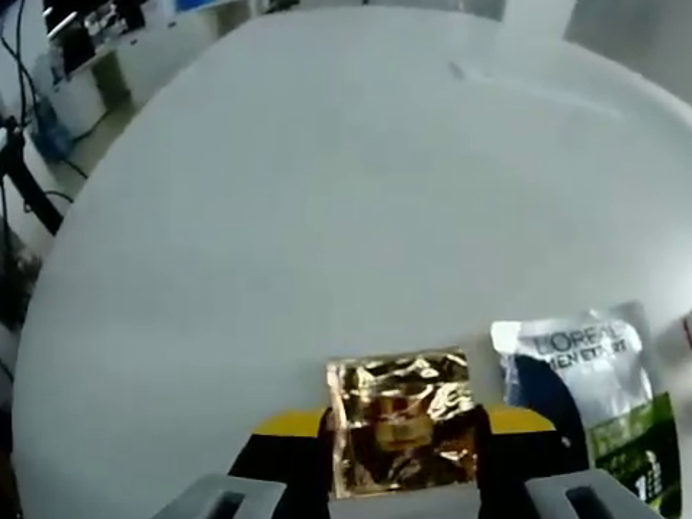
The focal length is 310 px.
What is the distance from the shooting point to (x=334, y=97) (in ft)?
0.907

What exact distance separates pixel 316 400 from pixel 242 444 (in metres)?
0.042

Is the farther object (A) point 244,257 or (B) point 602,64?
(B) point 602,64

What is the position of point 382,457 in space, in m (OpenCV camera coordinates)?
(0.012, 0.081, 0.107)

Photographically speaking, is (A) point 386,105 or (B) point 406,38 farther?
(B) point 406,38

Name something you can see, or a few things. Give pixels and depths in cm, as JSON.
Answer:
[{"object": "white table", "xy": [337, 181], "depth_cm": 20.2}]

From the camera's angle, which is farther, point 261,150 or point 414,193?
point 261,150

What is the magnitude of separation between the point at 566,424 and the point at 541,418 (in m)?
0.054

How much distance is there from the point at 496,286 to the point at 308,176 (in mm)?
142

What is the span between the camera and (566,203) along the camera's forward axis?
0.183 metres

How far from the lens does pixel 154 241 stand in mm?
188

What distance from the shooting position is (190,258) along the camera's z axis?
0.176 metres

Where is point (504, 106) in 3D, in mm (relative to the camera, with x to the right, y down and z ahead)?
(161, -167, 266)

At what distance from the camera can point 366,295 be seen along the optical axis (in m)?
0.153

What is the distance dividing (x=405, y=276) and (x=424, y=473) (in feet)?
0.320

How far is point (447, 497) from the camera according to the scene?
95 millimetres

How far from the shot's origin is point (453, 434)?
10.9 cm

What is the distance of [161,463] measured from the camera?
10.9cm
